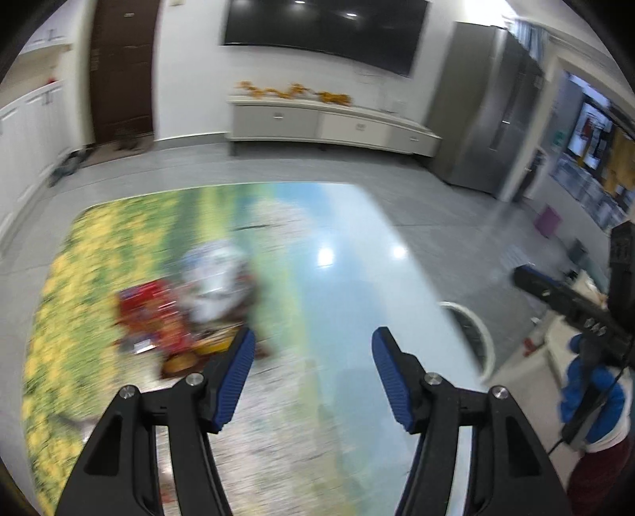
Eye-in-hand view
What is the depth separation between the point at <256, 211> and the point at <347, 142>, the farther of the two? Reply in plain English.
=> The point at <347, 142> is farther by 4.5 ft.
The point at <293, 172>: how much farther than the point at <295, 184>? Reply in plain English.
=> Depth difference is 3.4 ft.
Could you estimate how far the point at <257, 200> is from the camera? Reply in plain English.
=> Depth: 1.3 ft.
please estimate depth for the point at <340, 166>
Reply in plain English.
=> It's roughly 5.6 ft from the lens.
